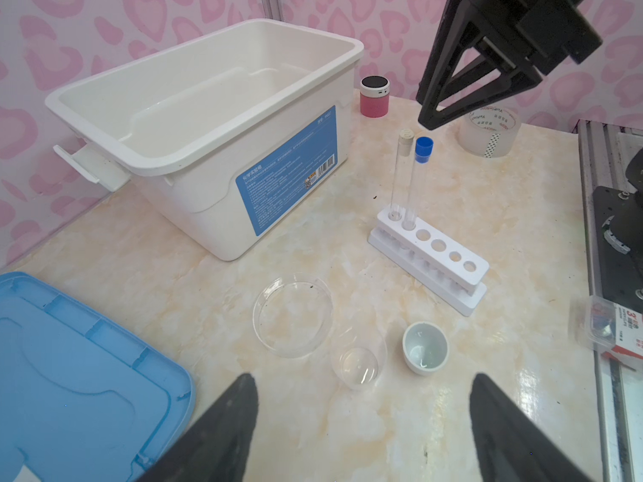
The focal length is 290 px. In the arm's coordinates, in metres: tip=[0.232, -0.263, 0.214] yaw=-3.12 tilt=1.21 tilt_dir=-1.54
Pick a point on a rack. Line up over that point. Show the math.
Rack: at (440, 264)
Where the gripper would land: (362, 461)
Error right in the picture ≈ 0.089 m
Error up in the picture ≈ 0.158 m
Picture right, in the arm's axes = (cos(yaw), sin(yaw)) = (cos(-3.12), sin(-3.12)) = (-1.000, -0.022)
Picture up, in the arm's axes = (-sin(yaw), cos(yaw)) = (0.022, -1.000)
Move = error right · picture right + error up · picture up = 0.089 · (-1.000, -0.022) + 0.158 · (0.022, -1.000) = (-0.086, -0.160) m
Target = tip + move = (0.232, -0.263) + (-0.086, -0.160) = (0.146, -0.423) m
Length of the move = √((-0.086)² + (-0.160)²) = 0.182 m
Lined up to begin with (within 0.02 m)? 0.182 ≥ 0.02, so no
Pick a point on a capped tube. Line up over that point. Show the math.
Capped tube: at (423, 150)
Where the gripper would land: (362, 461)
Error right in the picture ≈ 0.060 m
Error up in the picture ≈ 0.196 m
Picture right, in the arm's axes = (cos(yaw), sin(yaw)) = (cos(-3.12), sin(-3.12)) = (-1.000, -0.022)
Picture up, in the arm's axes = (-sin(yaw), cos(yaw)) = (0.022, -1.000)
Move = error right · picture right + error up · picture up = 0.060 · (-1.000, -0.022) + 0.196 · (0.022, -1.000) = (-0.056, -0.197) m
Target = tip + move = (0.232, -0.263) + (-0.056, -0.197) = (0.176, -0.460) m
Length of the move = √((-0.056)² + (-0.197)²) = 0.205 m
Lined up to begin with (within 0.02 m)? 0.205 ≥ 0.02, so no
